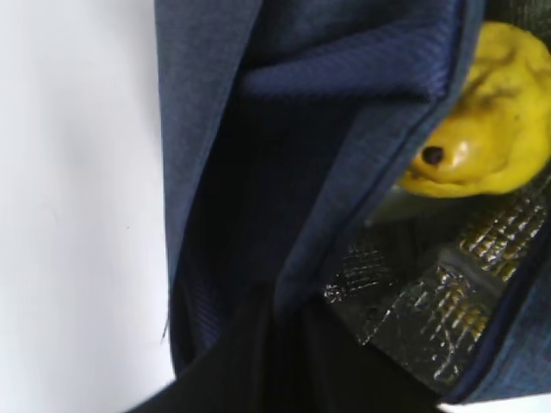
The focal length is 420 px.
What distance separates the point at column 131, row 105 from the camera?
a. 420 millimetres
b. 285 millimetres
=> b
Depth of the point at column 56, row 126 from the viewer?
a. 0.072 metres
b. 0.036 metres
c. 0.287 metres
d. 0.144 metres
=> c
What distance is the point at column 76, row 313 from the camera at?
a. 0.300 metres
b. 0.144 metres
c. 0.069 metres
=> a
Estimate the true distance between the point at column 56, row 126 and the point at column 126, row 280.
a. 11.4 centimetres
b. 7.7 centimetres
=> a
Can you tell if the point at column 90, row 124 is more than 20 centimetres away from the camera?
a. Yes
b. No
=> a
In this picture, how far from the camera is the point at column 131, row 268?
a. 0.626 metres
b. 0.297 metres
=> b
